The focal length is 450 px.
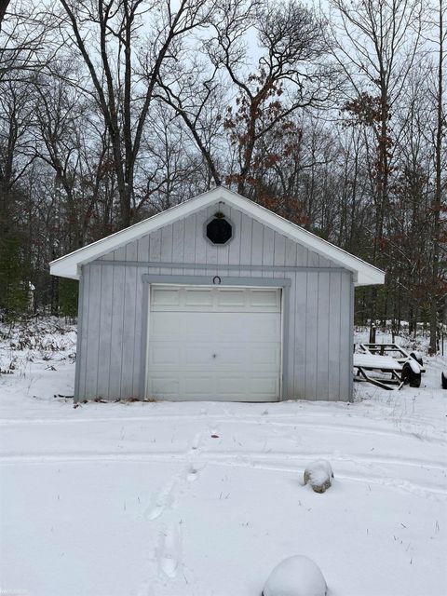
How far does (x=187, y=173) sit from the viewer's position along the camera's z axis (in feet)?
70.7

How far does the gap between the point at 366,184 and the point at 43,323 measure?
56.6 feet

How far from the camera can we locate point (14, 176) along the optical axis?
26.3 meters

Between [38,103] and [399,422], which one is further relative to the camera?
[38,103]

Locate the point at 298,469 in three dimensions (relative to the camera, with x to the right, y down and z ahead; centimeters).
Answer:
(79, 181, 477)

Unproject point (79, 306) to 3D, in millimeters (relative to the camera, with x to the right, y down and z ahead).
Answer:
(-2519, 155, 7930)

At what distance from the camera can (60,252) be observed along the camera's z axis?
2919 centimetres

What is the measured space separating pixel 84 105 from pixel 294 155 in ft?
32.0

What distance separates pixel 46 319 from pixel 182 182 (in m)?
10.1

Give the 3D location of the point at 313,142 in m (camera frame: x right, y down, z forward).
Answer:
(4.80, -8.34, 24.20)

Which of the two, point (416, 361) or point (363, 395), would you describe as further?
point (416, 361)

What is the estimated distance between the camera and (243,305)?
8484 mm

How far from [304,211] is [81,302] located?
46.8 feet

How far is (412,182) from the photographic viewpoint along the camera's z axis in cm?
1728

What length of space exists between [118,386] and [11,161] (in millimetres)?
19836

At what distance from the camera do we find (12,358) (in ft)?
40.4

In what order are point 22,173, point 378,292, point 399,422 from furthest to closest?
point 22,173 → point 378,292 → point 399,422

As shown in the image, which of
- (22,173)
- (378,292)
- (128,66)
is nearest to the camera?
(128,66)

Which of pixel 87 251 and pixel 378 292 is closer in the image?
pixel 87 251

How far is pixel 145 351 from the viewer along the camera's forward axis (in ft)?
26.4

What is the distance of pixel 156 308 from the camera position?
8.33 m

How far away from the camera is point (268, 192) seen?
63.8ft

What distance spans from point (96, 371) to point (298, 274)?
401 cm
